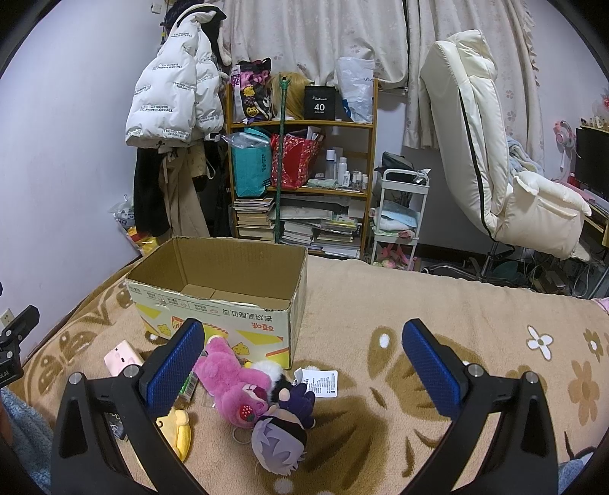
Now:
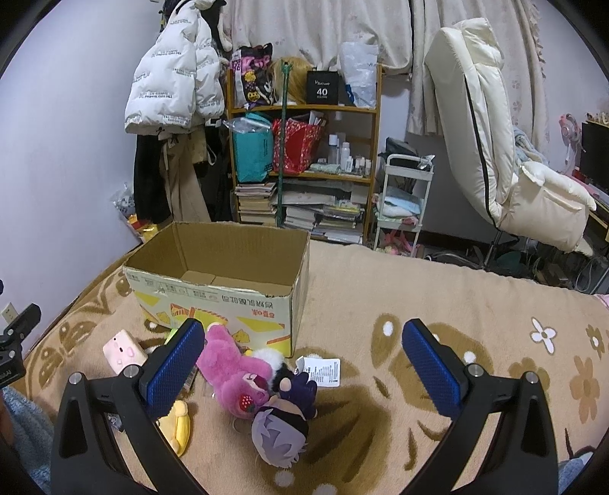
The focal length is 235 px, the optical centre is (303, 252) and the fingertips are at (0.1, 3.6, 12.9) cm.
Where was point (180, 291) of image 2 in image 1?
[182, 305]
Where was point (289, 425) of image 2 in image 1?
[288, 433]
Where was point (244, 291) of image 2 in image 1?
[244, 305]
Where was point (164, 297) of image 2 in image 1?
[165, 310]
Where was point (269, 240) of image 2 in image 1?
[268, 256]
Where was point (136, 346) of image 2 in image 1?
[137, 357]
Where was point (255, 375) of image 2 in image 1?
[255, 386]
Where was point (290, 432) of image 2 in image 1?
[290, 440]
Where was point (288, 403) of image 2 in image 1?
[287, 413]
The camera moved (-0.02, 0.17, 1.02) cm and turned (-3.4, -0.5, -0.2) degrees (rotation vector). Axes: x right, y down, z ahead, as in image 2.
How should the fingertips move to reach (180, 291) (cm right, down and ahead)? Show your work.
In image 1: (182, 305)
Lens distortion: too large to triangulate
Estimated depth ≈ 24.4 cm
Right of the camera ≈ -14.3 cm
Down from the camera ≈ 4.6 cm
Offset = (right, down, depth) − fingertips = (-14.3, 4.6, 24.4) − (0.1, 3.6, 12.9) = (-14.4, 1.0, 11.5) cm
Is that point where the fingertips would close? no
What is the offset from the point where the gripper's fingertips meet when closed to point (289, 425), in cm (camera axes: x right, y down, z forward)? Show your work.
In image 1: (288, 433)
Lens distortion: too large to triangulate
Estimated depth ≈ 17.1 cm
Right of the camera ≈ -1.3 cm
Down from the camera ≈ 15.7 cm
Offset = (right, down, depth) − fingertips = (-1.3, 15.7, 17.1) − (0.1, 3.6, 12.9) = (-1.4, 12.1, 4.2) cm
Is that point where the fingertips would close? no
